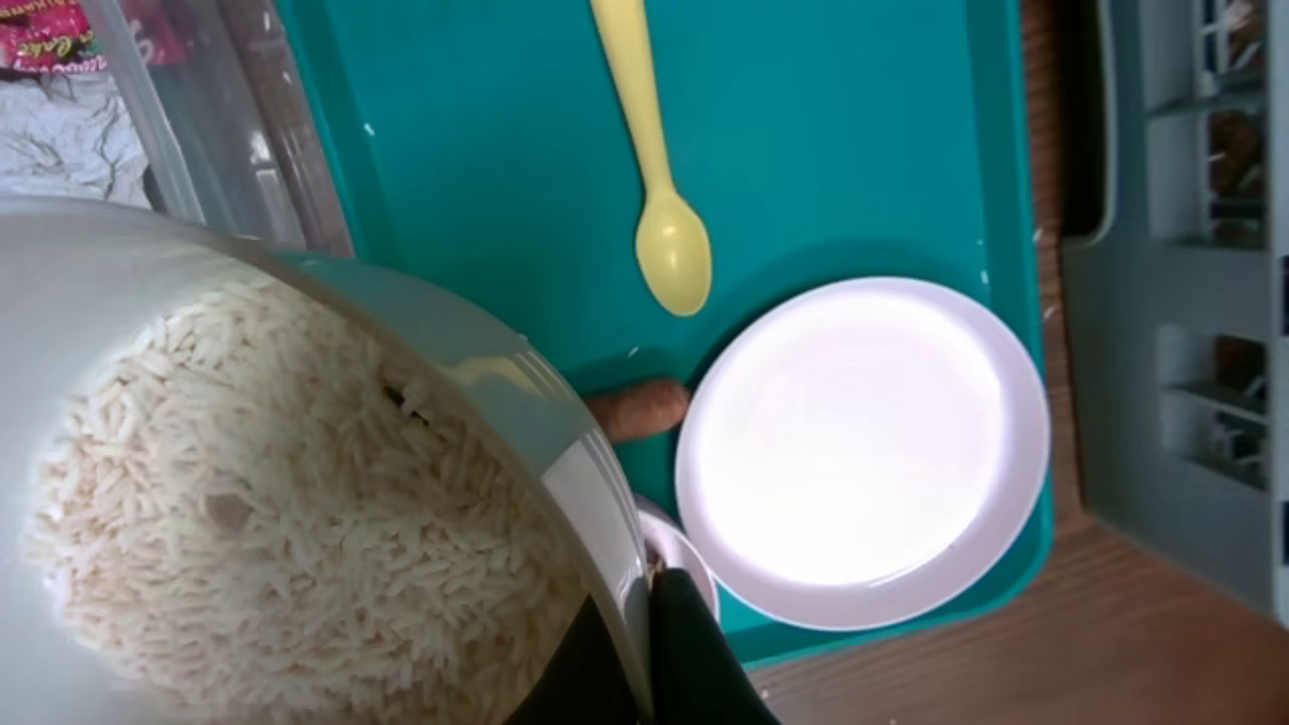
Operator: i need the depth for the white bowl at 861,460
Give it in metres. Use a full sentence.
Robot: Seen from the camera, the white bowl at 861,460 lies at a depth of 0.339 m.
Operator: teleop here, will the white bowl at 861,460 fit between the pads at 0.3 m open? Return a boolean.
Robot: true
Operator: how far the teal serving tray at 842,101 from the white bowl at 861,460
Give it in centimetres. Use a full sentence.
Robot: A string stretched from the teal serving tray at 842,101 to the white bowl at 861,460 would measure 17.6 cm.
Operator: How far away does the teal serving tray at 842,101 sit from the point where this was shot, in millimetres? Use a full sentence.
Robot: The z-distance from the camera to the teal serving tray at 842,101 is 296 mm.
